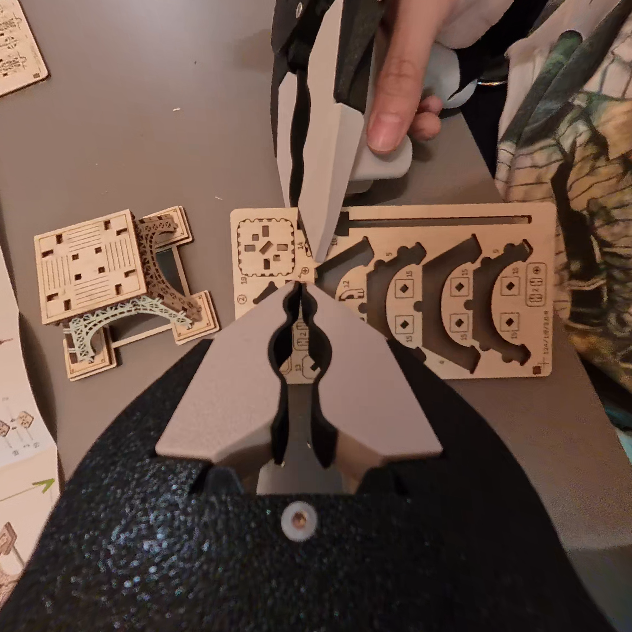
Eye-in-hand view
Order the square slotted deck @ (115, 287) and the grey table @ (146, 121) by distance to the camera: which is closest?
square slotted deck
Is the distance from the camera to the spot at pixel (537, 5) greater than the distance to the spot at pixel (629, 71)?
yes
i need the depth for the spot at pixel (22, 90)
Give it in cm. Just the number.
20.2
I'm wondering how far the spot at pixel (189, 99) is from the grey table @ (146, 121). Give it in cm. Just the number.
3.3
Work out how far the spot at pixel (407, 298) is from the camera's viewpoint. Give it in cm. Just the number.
15.9
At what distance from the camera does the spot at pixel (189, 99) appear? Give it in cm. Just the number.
20.3
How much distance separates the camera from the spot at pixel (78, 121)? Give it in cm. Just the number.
19.7
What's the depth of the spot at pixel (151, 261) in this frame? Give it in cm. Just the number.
15.0
